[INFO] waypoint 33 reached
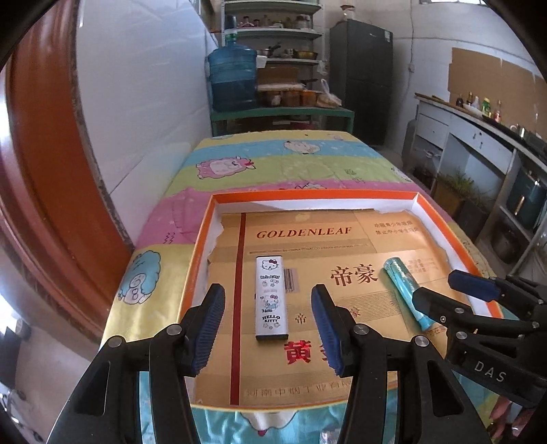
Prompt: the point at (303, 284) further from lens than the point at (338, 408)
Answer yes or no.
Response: yes

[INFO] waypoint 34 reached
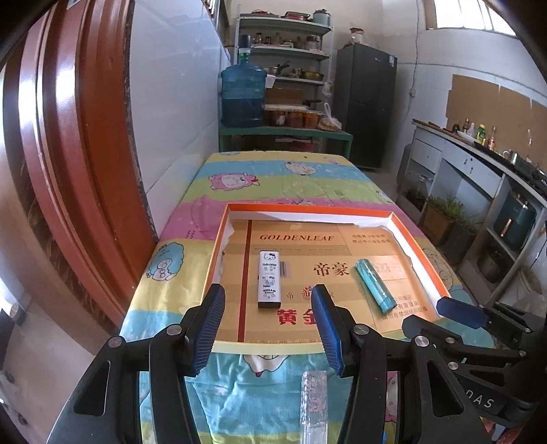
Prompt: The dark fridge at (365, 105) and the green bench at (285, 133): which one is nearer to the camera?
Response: the green bench

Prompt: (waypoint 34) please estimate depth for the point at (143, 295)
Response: 0.218 metres

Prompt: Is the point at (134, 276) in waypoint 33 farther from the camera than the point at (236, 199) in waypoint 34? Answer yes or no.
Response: no

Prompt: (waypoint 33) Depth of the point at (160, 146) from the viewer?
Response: 0.338 metres

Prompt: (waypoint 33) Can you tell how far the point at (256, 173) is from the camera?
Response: 0.370 metres

